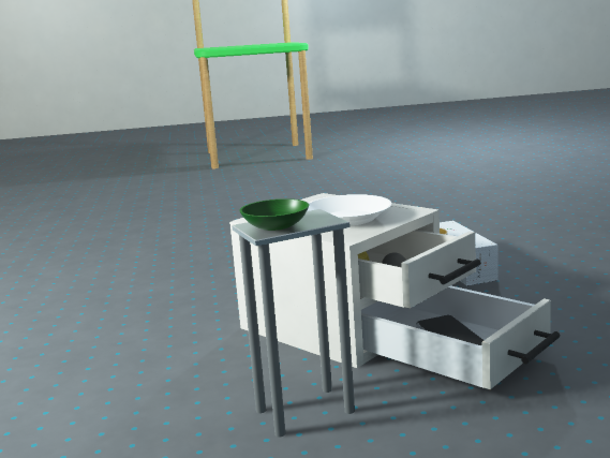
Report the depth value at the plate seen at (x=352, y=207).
127.0 cm

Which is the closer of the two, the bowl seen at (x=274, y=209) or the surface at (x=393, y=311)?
The bowl seen at (x=274, y=209)

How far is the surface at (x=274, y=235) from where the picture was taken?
89.7 cm

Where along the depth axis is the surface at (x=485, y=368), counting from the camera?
98.9 cm

